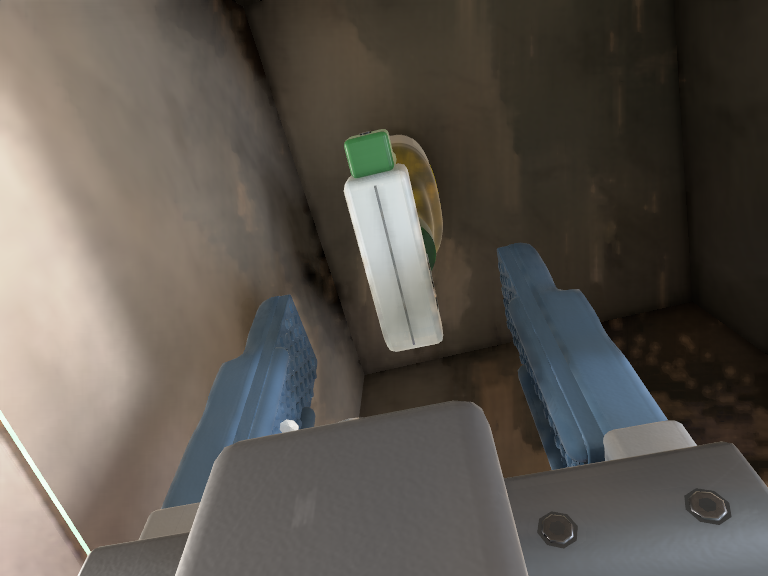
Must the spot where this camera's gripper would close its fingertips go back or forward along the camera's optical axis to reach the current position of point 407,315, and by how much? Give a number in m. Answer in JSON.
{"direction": "forward", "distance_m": 0.040}

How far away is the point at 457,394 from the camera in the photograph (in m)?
0.397

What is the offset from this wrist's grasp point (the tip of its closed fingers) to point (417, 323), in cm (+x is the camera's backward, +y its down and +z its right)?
(-4.3, 0.8, 0.8)

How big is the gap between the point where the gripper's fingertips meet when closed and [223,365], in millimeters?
56

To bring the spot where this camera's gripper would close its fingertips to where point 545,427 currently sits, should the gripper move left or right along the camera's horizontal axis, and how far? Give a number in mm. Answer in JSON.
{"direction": "right", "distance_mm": 32}

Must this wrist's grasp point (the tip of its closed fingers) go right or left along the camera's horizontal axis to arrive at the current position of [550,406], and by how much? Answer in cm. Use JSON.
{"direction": "right", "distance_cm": 2.6}

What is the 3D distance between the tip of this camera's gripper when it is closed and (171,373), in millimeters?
78

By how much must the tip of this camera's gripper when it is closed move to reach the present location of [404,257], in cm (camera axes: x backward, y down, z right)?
(-3.2, -1.8, 0.2)

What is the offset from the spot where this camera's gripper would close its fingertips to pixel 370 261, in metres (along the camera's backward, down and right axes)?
(-0.033, -0.016, -0.010)

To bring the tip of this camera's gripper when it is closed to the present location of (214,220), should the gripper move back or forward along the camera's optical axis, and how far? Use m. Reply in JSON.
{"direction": "forward", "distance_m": 0.067}

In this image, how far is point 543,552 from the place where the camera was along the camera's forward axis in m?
0.060

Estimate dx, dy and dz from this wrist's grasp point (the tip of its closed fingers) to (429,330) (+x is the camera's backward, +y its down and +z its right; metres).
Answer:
(-0.045, 0.011, 0.013)

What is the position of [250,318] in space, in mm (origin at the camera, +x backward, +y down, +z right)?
(-239, 14, -63)

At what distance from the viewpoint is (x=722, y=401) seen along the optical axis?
314mm

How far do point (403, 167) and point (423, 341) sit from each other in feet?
0.231

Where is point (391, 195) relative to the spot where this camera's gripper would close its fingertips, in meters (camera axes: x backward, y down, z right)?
(-0.022, -0.039, -0.003)

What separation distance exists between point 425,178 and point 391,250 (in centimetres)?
13.0

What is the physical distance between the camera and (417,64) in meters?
0.370

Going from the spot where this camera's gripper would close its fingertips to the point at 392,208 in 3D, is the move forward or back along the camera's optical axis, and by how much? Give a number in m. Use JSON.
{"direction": "forward", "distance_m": 0.024}
